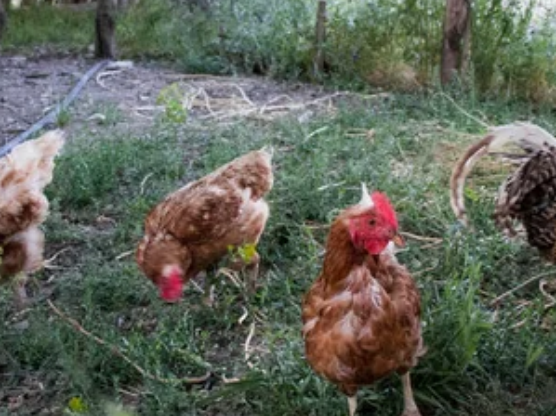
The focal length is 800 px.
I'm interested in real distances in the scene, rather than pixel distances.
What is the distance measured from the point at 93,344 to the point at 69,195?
1507 mm

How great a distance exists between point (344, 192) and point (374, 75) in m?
2.58

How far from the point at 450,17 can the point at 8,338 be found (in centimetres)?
403

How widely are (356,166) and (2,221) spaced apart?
1958mm

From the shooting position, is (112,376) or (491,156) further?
(491,156)

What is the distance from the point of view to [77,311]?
11.2ft

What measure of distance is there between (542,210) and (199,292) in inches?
61.4

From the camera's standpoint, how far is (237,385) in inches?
108

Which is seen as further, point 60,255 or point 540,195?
point 60,255

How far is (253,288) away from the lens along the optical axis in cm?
352

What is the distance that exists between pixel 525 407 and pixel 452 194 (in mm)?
825

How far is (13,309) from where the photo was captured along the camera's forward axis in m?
3.51

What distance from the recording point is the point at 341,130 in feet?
17.1

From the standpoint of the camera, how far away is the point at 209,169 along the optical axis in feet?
15.3

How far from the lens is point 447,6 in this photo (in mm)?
5830

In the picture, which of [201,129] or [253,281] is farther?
[201,129]

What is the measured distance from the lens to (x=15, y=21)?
8.45 meters

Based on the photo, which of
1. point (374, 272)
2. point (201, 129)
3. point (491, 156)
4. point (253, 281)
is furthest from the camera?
point (201, 129)

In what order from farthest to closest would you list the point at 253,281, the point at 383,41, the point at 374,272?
the point at 383,41 > the point at 253,281 > the point at 374,272

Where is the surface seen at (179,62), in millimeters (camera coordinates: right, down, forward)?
(-951, -1408, 7592)

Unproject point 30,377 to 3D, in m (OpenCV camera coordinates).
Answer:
(-0.93, 0.64, 3.01)

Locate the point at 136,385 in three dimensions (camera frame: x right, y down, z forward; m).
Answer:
(-0.52, 0.65, 2.97)

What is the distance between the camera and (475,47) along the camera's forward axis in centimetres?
598
